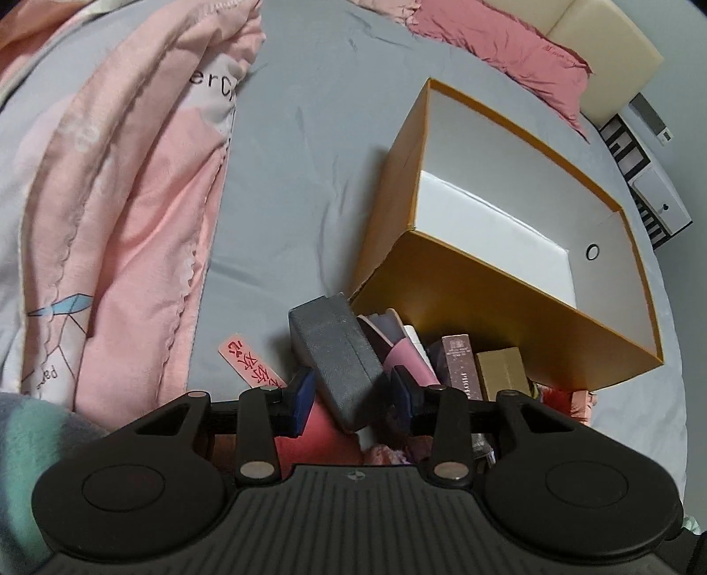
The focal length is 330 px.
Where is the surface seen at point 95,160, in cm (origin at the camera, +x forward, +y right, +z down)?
(13.1, -14.6, -7.7)

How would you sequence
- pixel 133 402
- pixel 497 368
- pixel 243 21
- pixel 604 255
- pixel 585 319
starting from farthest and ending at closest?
pixel 604 255 → pixel 243 21 → pixel 497 368 → pixel 585 319 → pixel 133 402

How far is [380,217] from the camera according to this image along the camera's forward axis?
0.815ft

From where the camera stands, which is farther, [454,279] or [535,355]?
[535,355]

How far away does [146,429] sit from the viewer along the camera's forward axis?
7.1cm

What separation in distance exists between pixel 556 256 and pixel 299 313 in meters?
0.380

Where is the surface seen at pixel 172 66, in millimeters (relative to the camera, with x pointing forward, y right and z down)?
(170, -133, -168)

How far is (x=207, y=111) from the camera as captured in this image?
0.232 metres

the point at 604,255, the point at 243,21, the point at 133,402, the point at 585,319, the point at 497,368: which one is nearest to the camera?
the point at 133,402

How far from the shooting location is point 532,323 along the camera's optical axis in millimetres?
210

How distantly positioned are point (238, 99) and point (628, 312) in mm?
513

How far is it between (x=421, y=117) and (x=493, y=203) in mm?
197

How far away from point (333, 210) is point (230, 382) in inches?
6.98

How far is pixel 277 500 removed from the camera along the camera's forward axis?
5.2 centimetres

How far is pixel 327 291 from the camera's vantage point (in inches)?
10.36

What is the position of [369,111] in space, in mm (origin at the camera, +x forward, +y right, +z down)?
(395, 20, -248)

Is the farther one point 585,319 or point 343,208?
point 343,208

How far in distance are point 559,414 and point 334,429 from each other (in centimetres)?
12.3

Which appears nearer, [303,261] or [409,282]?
[409,282]

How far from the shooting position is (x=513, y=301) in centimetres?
19.3

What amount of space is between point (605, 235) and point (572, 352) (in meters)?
0.218

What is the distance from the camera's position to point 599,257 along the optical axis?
1.116 ft

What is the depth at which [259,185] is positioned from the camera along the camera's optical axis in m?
0.285
